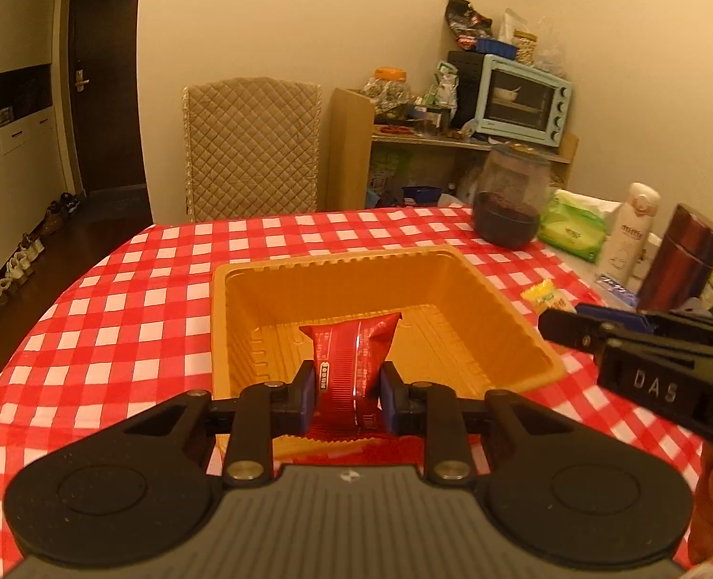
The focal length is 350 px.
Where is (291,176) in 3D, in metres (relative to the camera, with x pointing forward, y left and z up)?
(1.103, 0.211, 0.368)

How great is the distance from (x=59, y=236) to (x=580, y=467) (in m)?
2.833

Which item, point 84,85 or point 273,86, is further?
point 84,85

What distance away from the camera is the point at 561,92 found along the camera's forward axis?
3.494 feet

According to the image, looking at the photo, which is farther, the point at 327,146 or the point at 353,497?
the point at 327,146

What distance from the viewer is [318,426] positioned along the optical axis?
0.457 ft

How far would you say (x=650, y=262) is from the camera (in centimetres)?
50.4

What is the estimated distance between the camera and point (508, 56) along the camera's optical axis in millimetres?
953

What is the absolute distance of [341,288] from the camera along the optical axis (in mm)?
379

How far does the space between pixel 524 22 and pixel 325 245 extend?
1454 mm

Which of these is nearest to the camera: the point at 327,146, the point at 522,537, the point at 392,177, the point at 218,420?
the point at 522,537

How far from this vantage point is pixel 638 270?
0.524m

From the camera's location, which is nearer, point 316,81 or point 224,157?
point 224,157

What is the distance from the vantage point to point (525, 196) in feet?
1.669

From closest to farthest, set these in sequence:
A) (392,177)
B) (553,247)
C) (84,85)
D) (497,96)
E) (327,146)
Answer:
(553,247) → (497,96) → (327,146) → (392,177) → (84,85)

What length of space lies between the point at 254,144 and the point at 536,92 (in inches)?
42.06

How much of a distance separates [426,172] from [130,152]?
239.8 cm

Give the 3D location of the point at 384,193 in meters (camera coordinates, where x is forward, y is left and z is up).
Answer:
(1.382, -0.114, 0.386)

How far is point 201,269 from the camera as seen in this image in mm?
435

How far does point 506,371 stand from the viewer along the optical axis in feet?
1.028

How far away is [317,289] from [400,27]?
4.116 feet

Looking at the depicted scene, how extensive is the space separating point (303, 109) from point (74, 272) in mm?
1659

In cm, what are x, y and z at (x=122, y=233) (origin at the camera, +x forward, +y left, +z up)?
(194.5, 154.6, 36.6)
